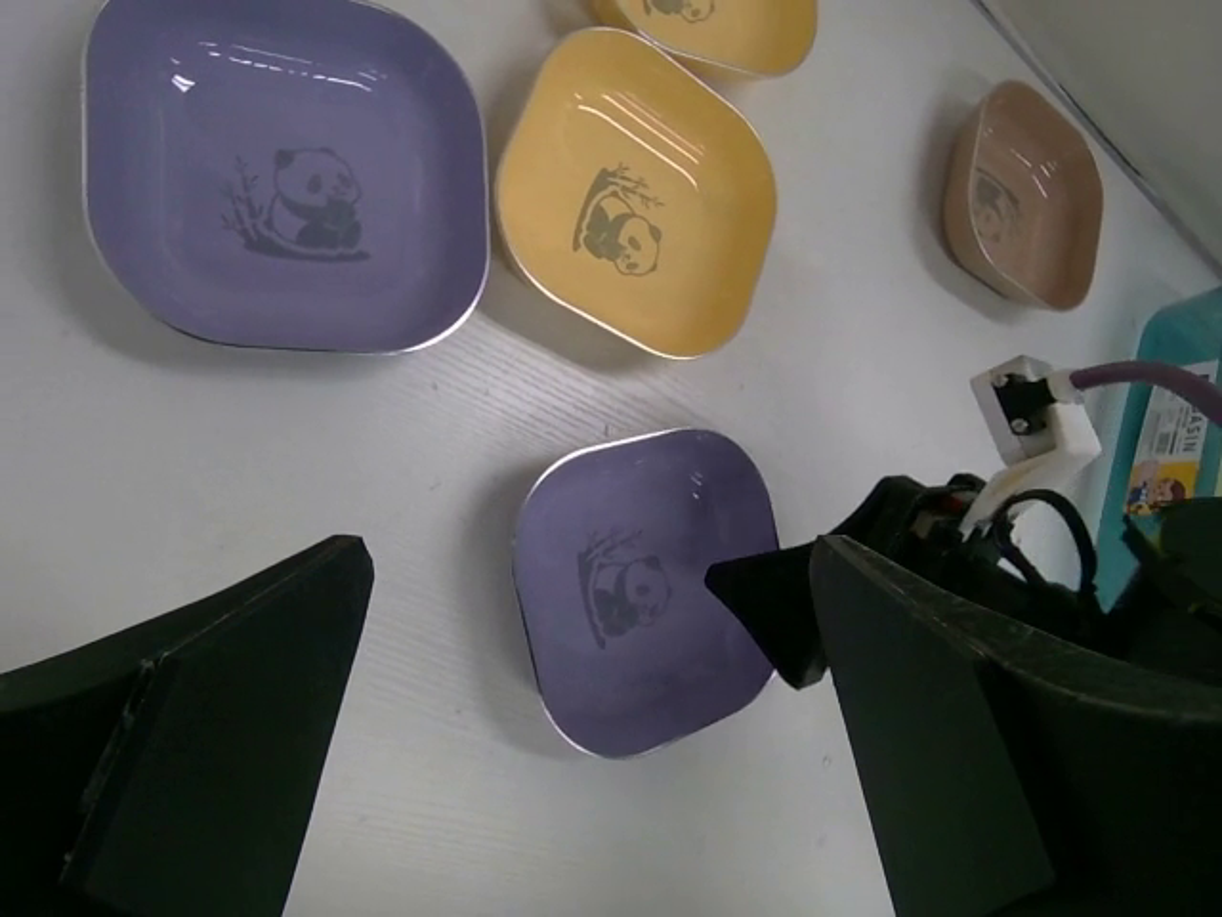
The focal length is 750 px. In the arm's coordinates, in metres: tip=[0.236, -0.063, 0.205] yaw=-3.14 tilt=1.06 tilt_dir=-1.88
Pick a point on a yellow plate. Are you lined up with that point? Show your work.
Yellow plate: pixel (634, 182)
Going straight down, the gripper lands at: (387, 542)
Error right in the picture ≈ 0.118 m
Error up in the picture ≈ 0.183 m
Picture right, in the arm's axes = (cos(yaw), sin(yaw)) = (cos(-3.14), sin(-3.14)) = (-1.000, -0.002)
Picture up, in the arm's axes = (-sin(yaw), cos(yaw)) = (0.002, -1.000)
Move = error right × picture right + error up × picture up = 0.118 × (-1.000, -0.002) + 0.183 × (0.002, -1.000) = (-0.118, -0.183) m
Target = tip + move = (0.236, -0.063) + (-0.118, -0.183) = (0.118, -0.246) m
Length of the move = √((-0.118)² + (-0.183)²) = 0.218 m
Lined up (within 0.02 m)? 0.218 ≥ 0.02, so no
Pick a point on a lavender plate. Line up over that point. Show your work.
Lavender plate: pixel (287, 161)
Going straight down, the gripper lands at: (387, 542)
Error right in the picture ≈ -0.045 m
Error up in the picture ≈ 0.157 m
Picture right, in the arm's axes = (cos(yaw), sin(yaw)) = (cos(-3.14), sin(-3.14)) = (-1.000, -0.002)
Picture up, in the arm's axes = (-sin(yaw), cos(yaw)) = (0.002, -1.000)
Move = error right × picture right + error up × picture up = -0.045 × (-1.000, -0.002) + 0.157 × (0.002, -1.000) = (0.045, -0.157) m
Target = tip + move = (0.236, -0.063) + (0.045, -0.157) = (0.281, -0.220) m
Length of the move = √(0.045² + (-0.157)²) = 0.163 m
Lined up already (within 0.02 m)? 0.163 ≥ 0.02, so no
